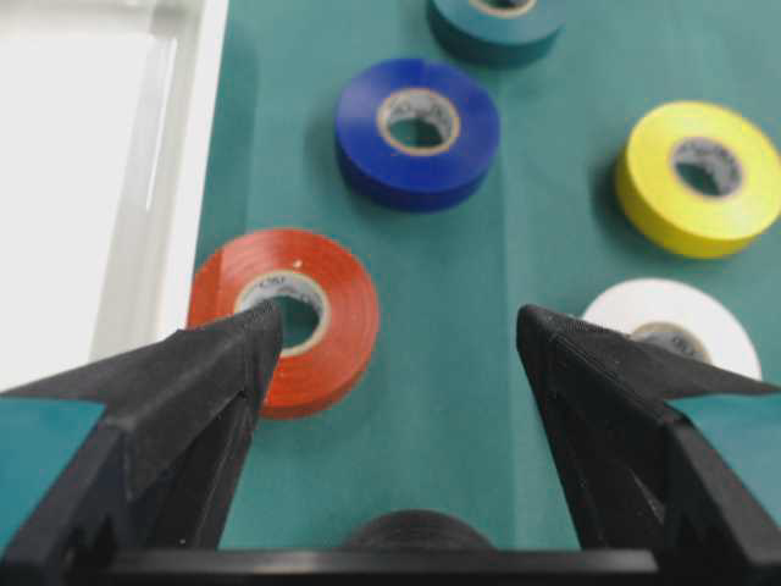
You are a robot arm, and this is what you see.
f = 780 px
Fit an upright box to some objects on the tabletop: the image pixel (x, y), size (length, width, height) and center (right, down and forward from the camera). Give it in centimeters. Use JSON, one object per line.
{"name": "blue tape roll", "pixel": [395, 175], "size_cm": [7.2, 7.1, 1.9], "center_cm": [1.1, -7.0, 35.3]}

